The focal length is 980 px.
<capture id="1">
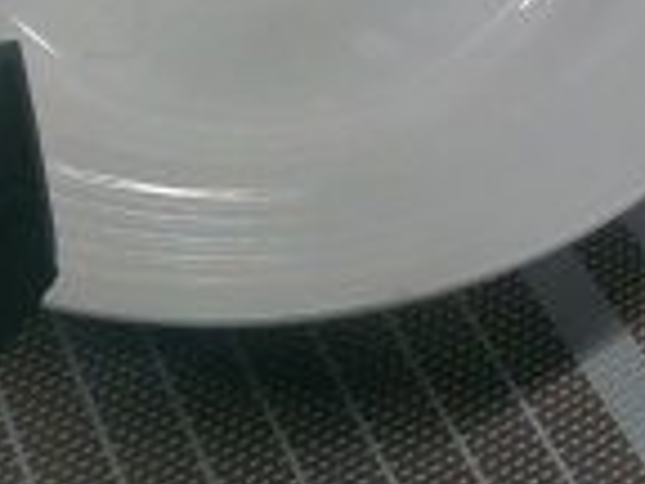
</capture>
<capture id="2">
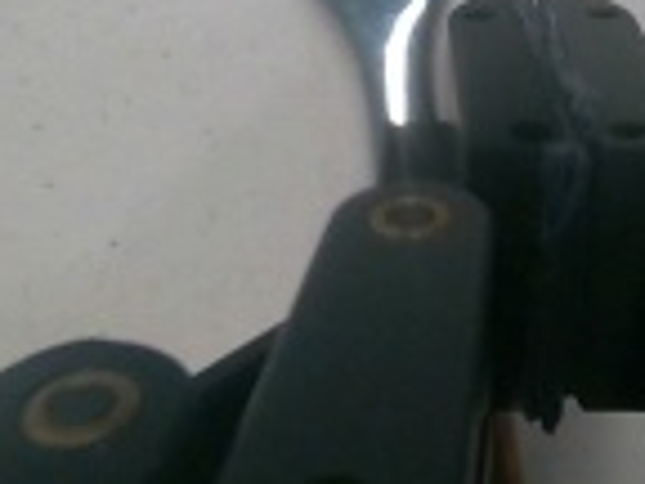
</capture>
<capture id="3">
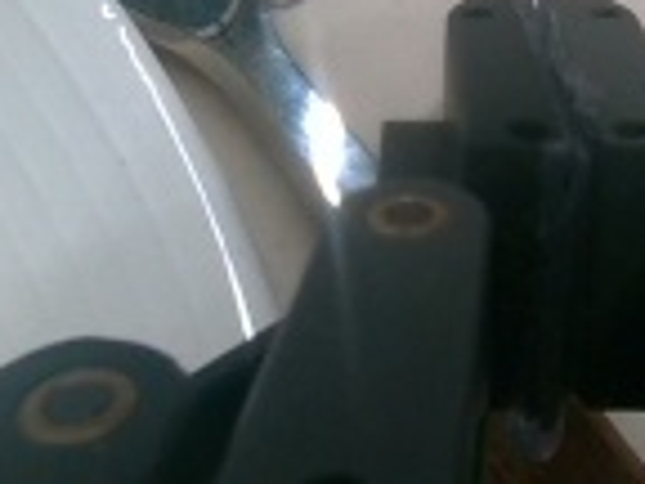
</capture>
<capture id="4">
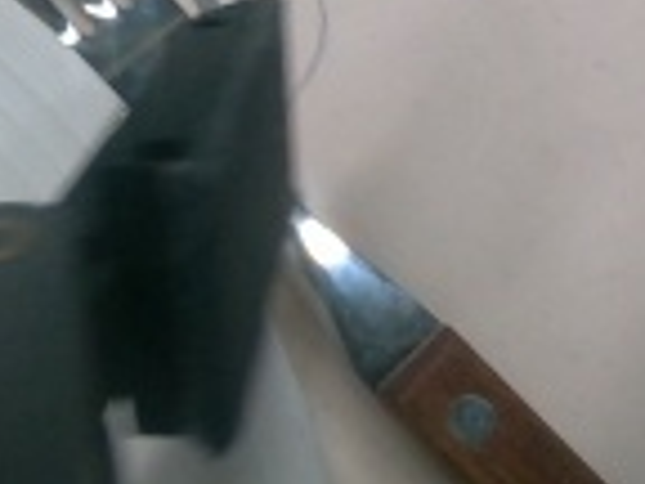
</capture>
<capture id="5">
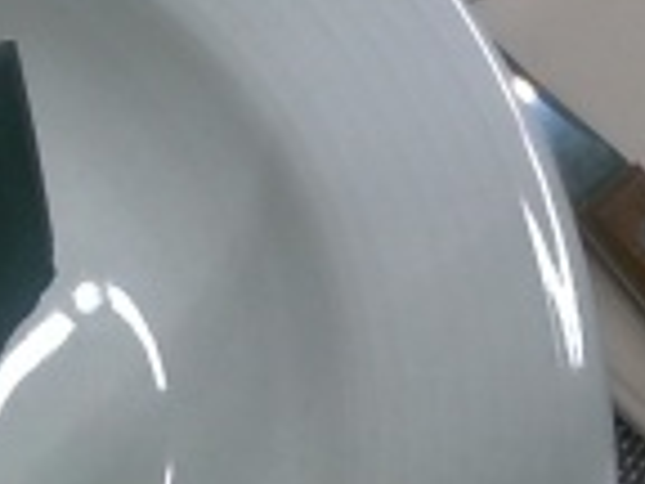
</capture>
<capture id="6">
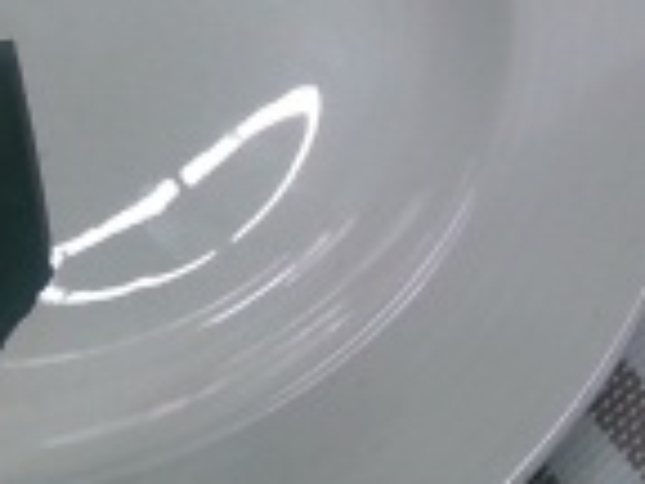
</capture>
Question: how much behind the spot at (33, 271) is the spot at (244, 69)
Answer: approximately 8.4 centimetres

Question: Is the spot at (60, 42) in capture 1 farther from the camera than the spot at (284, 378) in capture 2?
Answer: yes

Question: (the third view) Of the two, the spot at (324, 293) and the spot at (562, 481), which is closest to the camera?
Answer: the spot at (324, 293)

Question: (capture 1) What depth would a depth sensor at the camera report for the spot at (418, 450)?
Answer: approximately 16.4 centimetres

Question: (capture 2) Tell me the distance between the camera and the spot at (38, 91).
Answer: approximately 11.4 centimetres

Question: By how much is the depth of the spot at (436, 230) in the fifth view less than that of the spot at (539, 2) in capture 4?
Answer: 2.2 centimetres

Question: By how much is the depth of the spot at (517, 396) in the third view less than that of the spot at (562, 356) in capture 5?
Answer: 3.2 centimetres

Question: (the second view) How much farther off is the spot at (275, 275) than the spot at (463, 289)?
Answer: approximately 4.2 centimetres

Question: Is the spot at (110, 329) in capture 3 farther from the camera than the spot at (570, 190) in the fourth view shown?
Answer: no

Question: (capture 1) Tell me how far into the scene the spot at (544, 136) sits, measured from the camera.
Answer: approximately 15.5 centimetres

